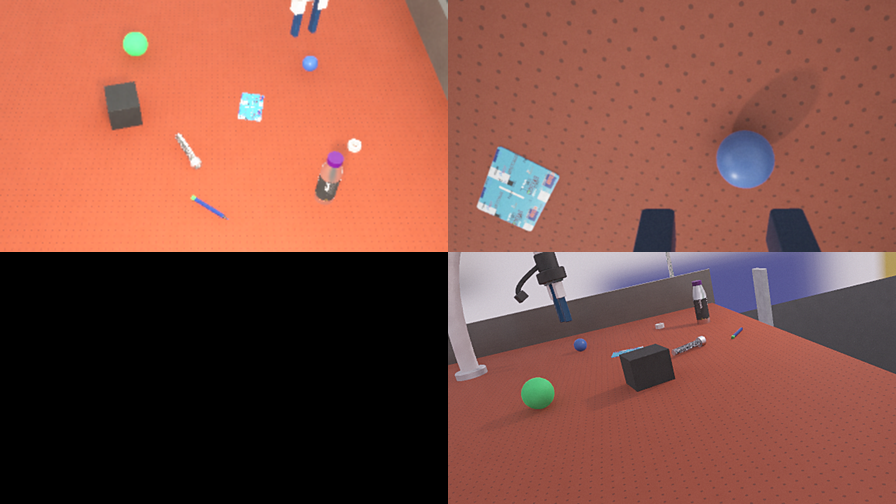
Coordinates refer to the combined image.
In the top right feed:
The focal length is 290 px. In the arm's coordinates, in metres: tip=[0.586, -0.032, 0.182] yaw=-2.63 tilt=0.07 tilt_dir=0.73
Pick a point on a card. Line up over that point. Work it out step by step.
Card: at (516, 189)
Going straight down, the gripper lands at: (718, 110)
Error right in the image ≈ -0.177 m
Error up in the image ≈ -0.083 m
Image right, in the arm's axes = (cos(yaw), sin(yaw)) = (cos(-2.63), sin(-2.63)) = (-0.872, -0.490)
Image up, in the arm's axes = (-sin(yaw), cos(yaw)) = (0.490, -0.872)
Move = error right × image right + error up × image up = -0.177 × (-0.872, -0.490) + (-0.083) × (0.490, -0.872) = (0.114, 0.159) m
Goal = tip + move = (0.586, -0.032) + (0.114, 0.159) = (0.700, 0.127) m
Distance to move = √(0.114² + 0.159²) = 0.196 m
Already lined up (within 0.02 m)? 0.196 ≥ 0.02, so no
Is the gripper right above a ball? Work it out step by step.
Ball: at (745, 159)
Going straight down, the gripper lands at: (718, 110)
Error right in the image ≈ 0.017 m
Error up in the image ≈ -0.016 m
Image right, in the arm's axes = (cos(yaw), sin(yaw)) = (cos(-2.63), sin(-2.63)) = (-0.872, -0.490)
Image up, in the arm's axes = (-sin(yaw), cos(yaw)) = (0.490, -0.872)
Move = error right × image right + error up × image up = 0.017 × (-0.872, -0.490) + (-0.016) × (0.490, -0.872) = (-0.023, 0.006) m
Goal = tip + move = (0.586, -0.032) + (-0.023, 0.006) = (0.563, -0.026) m
Distance to move = √((-0.023)² + 0.006²) = 0.024 m
Lined up (within 0.02 m)? 0.024 ≥ 0.02, so no
